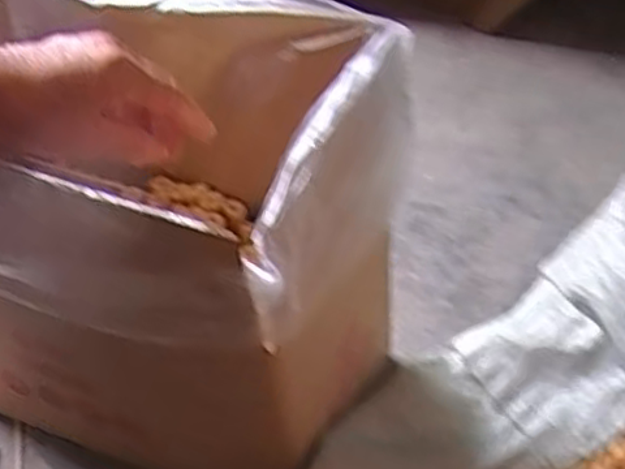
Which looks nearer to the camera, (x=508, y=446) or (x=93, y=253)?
(x=93, y=253)

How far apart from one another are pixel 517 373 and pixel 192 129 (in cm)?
35.8

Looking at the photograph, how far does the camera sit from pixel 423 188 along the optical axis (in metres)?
0.915

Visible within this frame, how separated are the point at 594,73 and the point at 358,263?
0.705m

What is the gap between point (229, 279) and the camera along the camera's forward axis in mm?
398

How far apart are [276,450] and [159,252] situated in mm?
212

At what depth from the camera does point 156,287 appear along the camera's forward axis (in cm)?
42.1

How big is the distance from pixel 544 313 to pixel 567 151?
1.105ft

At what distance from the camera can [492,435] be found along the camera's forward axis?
0.650 metres

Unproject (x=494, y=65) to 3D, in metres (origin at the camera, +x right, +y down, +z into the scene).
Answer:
(0.253, -0.235, 1.112)

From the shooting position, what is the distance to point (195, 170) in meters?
0.517

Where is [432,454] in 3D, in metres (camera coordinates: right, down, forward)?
(0.094, 0.171, 0.617)

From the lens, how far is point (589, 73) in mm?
1066

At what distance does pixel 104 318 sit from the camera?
0.450 m

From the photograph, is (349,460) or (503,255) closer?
(349,460)

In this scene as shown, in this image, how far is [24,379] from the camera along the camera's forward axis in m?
0.625

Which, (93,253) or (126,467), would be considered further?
(126,467)

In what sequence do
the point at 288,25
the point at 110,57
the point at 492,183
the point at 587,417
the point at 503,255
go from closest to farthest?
the point at 110,57
the point at 288,25
the point at 587,417
the point at 503,255
the point at 492,183

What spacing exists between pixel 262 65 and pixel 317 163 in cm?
17.9

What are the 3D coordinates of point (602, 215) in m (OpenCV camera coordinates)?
(0.218, -0.014, 0.598)

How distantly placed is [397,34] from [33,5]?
0.287m

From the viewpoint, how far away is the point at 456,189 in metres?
0.918

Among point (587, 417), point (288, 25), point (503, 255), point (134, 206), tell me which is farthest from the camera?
point (503, 255)
